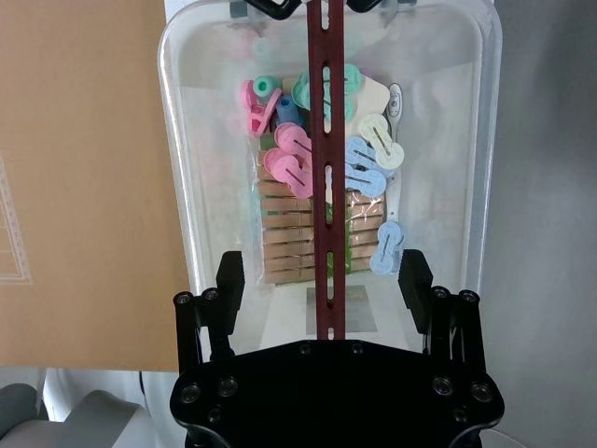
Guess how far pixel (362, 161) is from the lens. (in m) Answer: 0.334 m
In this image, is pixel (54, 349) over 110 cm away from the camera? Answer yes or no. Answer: no
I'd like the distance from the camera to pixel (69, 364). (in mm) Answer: 519 mm
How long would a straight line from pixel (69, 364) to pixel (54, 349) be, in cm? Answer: 3.0 cm
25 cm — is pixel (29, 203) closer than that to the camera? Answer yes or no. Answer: no
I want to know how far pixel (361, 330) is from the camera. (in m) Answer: 0.345 m
